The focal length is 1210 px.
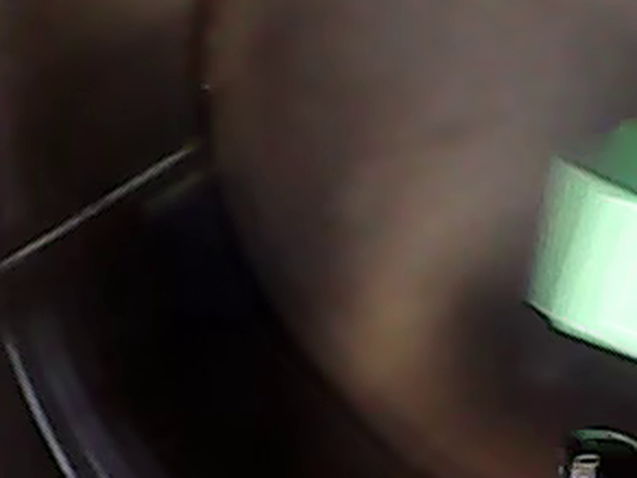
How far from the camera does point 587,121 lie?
0.603 feet

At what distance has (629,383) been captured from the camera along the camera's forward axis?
19.6 cm

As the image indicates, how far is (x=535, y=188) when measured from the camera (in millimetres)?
192

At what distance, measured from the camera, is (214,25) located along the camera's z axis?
7.92 inches
